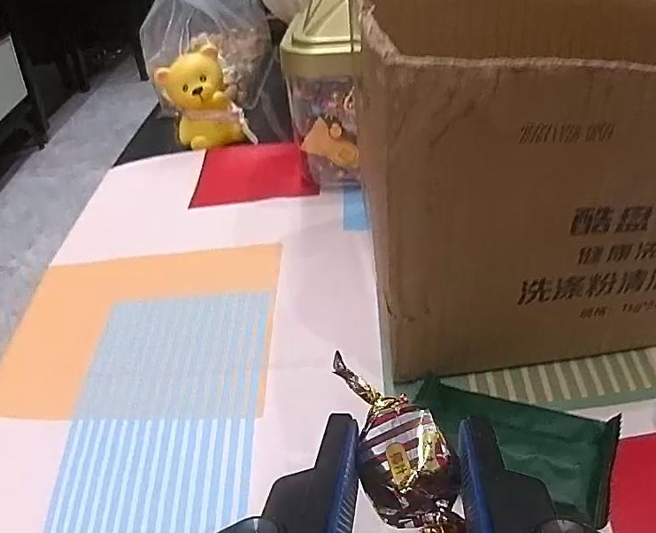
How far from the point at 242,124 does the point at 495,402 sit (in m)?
0.32

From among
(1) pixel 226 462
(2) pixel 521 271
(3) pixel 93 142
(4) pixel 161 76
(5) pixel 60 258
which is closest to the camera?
(2) pixel 521 271

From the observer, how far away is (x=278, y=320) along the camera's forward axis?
0.29m

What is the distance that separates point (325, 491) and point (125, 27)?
2.17 meters

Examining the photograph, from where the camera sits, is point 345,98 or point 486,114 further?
point 345,98

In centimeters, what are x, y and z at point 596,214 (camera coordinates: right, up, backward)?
(9.6, 2.0, -17.9)

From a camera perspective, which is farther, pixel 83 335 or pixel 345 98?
pixel 345 98

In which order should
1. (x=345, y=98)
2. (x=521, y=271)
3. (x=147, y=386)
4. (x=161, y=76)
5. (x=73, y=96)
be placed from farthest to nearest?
(x=73, y=96) > (x=161, y=76) > (x=345, y=98) > (x=147, y=386) > (x=521, y=271)

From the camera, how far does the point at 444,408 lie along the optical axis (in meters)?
0.23

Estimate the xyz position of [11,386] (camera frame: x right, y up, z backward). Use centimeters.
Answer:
(-18.8, -6.6, -27.5)

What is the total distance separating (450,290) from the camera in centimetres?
20.4

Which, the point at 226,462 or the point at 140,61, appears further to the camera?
the point at 140,61

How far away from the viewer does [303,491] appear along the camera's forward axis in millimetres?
92

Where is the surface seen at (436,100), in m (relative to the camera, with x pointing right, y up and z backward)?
(0.031, 0.049, -0.152)

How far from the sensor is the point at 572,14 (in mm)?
261

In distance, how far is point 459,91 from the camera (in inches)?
5.88

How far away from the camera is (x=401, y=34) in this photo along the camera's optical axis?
27.4 centimetres

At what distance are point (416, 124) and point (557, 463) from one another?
0.464 feet

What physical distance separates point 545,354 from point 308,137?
21.6 centimetres

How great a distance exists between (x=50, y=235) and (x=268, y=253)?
3.431 feet

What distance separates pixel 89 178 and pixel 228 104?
3.541ft

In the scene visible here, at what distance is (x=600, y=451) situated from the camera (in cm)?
19.3

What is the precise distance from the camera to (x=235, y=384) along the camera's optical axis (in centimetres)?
26.0
